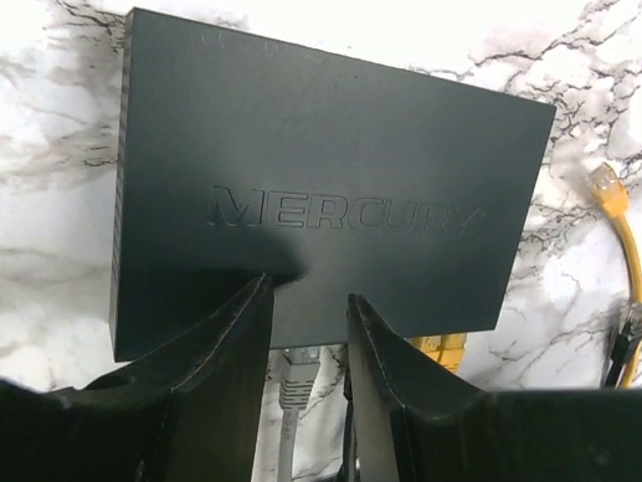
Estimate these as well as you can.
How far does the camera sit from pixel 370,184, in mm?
164mm
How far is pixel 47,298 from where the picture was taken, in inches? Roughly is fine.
6in
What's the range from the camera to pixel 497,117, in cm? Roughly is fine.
18cm
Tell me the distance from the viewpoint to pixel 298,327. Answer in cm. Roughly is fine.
17cm
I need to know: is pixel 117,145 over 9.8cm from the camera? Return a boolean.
true
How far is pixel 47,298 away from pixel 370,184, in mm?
111mm
